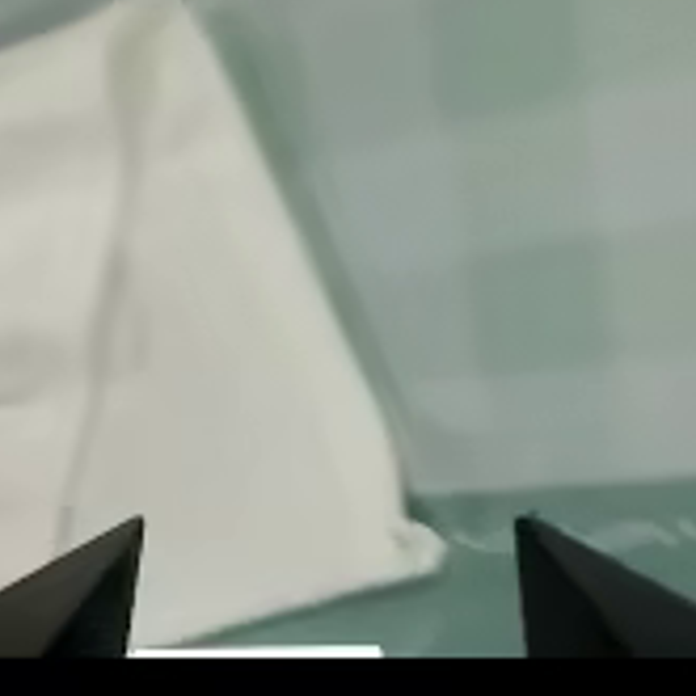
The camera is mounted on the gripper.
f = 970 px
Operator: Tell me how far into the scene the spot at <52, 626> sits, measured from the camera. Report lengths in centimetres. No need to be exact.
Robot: 14 centimetres
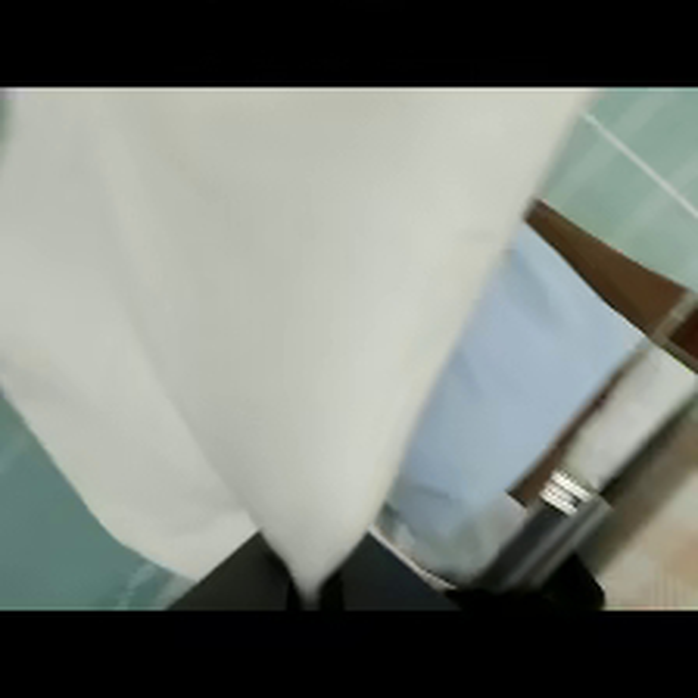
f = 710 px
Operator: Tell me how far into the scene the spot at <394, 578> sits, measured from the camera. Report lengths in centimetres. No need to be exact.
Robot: 15 centimetres
